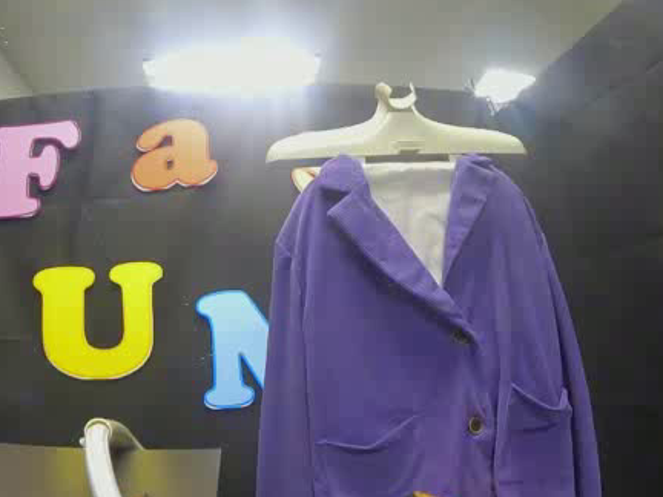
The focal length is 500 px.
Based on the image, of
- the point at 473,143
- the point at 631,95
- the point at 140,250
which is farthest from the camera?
the point at 140,250

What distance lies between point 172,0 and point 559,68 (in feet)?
7.39

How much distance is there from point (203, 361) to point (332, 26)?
2693 millimetres

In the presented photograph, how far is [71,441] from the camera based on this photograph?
0.94 m

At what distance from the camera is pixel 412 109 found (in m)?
0.72

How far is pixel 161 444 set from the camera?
0.99 metres

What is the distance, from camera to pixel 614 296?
0.98 metres

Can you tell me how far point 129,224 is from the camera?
1156mm

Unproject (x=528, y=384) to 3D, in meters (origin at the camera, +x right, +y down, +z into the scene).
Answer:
(0.240, 0.180, 0.550)

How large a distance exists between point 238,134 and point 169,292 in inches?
20.69

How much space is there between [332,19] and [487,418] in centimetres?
298.9

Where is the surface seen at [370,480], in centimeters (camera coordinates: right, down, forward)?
(5.0, 29.9, 51.1)

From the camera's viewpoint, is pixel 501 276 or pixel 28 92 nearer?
pixel 501 276

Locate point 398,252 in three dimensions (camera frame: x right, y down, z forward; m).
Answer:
(0.080, 0.005, 0.598)

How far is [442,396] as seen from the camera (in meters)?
0.55

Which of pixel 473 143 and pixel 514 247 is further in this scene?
pixel 473 143

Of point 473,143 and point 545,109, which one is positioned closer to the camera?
point 473,143

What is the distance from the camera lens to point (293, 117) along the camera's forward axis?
1366 millimetres

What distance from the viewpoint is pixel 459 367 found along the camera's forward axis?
1.830 feet

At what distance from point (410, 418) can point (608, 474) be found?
69.0cm

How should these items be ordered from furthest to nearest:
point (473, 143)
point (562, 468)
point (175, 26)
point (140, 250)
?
1. point (175, 26)
2. point (140, 250)
3. point (473, 143)
4. point (562, 468)

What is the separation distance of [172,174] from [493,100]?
102.3 centimetres

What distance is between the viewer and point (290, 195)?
1262mm
